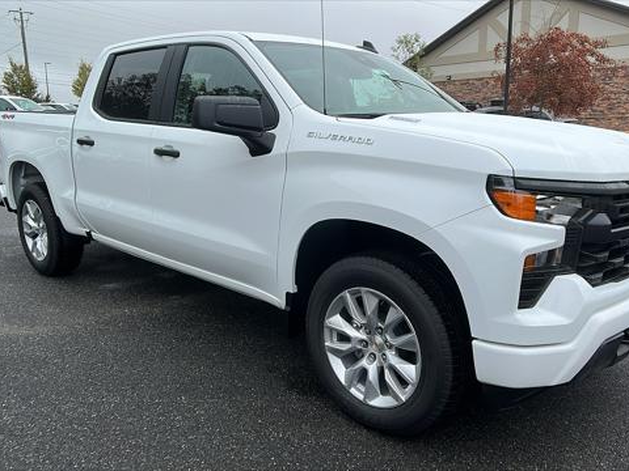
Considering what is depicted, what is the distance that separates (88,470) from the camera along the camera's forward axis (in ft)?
8.33

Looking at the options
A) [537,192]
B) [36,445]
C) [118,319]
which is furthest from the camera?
[118,319]

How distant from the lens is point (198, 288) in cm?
501

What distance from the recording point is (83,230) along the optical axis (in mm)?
4682

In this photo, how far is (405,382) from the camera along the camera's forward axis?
8.79ft

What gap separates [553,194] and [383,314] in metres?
0.93

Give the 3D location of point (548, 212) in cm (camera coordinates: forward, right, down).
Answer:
(223, 88, -9)

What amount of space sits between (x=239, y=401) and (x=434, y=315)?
1224 mm

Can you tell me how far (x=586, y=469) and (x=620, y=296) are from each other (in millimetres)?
760

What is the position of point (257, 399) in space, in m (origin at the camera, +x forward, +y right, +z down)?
(3.13, -0.30, 0.86)

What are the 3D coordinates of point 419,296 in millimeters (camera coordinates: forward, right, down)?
(2489, 442, 255)

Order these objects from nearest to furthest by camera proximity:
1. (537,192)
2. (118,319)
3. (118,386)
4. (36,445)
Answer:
(537,192) → (36,445) → (118,386) → (118,319)

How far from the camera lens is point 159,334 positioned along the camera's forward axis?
158 inches

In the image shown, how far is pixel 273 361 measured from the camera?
359 centimetres

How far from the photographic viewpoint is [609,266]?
7.96 feet

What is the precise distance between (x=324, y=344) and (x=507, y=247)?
3.71 feet

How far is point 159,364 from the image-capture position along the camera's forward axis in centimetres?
354

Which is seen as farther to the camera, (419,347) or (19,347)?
(19,347)

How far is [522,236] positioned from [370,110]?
1.43 meters

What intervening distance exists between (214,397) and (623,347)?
199cm

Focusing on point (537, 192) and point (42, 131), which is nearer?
point (537, 192)

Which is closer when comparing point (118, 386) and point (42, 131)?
point (118, 386)

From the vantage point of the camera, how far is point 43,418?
9.65 feet
